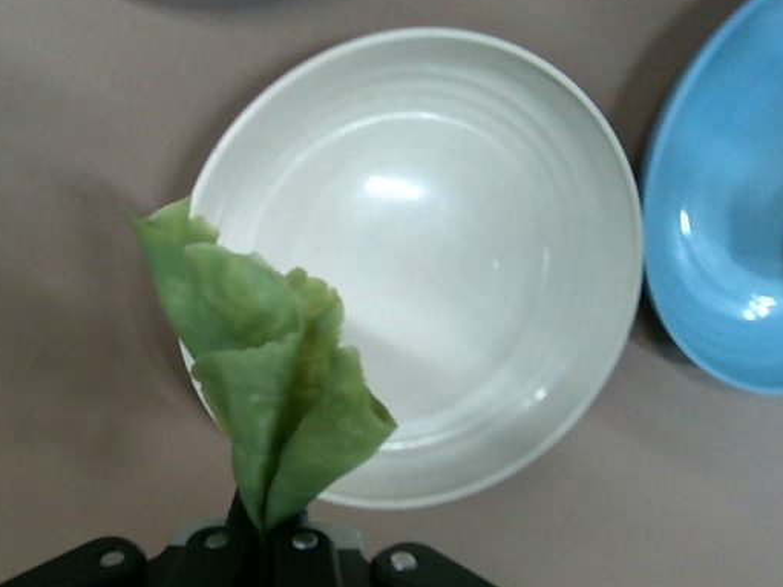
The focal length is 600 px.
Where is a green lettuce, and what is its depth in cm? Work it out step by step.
Pixel: (285, 391)
Endpoints: (193, 377), (342, 315)
Apparent size = sqrt((342 - 193)^2 + (377 - 315)^2) = 161 px
Physical size: about 3.4 cm
Distance = focal length * physical size / apparent size = 600 * 3.4 / 161 = 12.7 cm
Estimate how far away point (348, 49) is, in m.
0.20
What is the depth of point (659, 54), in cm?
25.6
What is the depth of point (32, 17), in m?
0.21
